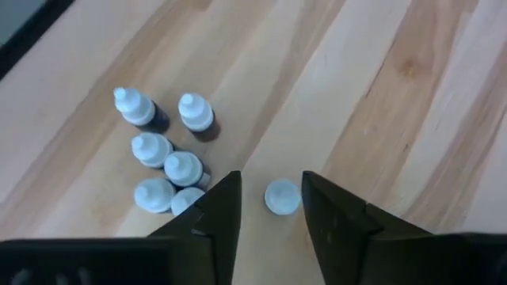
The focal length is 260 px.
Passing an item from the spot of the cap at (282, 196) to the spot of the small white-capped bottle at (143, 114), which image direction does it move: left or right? Left
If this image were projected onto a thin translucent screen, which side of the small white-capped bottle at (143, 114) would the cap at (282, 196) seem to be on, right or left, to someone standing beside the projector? Right
